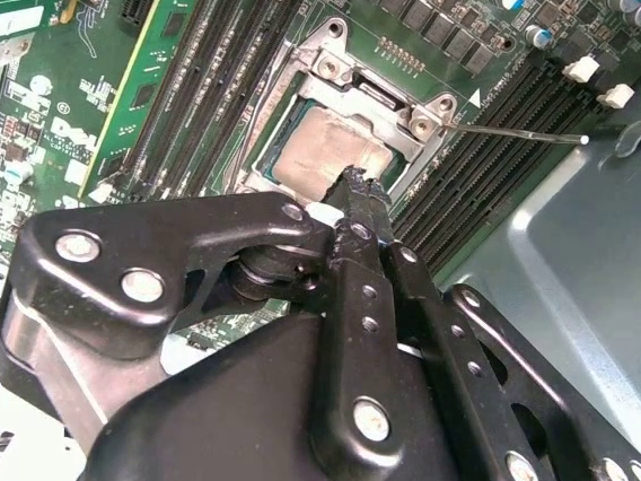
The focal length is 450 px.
**distance camera the surface at [210, 36]
Use inches. Return JSON.**
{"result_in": 6.8}

**Figure out whether the surface at [291, 436] or the surface at [608, 264] is nearer the camera. Return JSON.**
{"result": "surface at [291, 436]"}

**Work out how far the surface at [246, 79] is from the camera's viewpoint. Use inches. Return JSON.**
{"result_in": 7.1}

**Distance of the surface at [382, 22] from the lens, in inches? Return JSON.**
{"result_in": 6.7}

**Any idea how far the surface at [291, 436] is from the surface at [499, 187], in inches? Return JSON.**
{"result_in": 7.1}

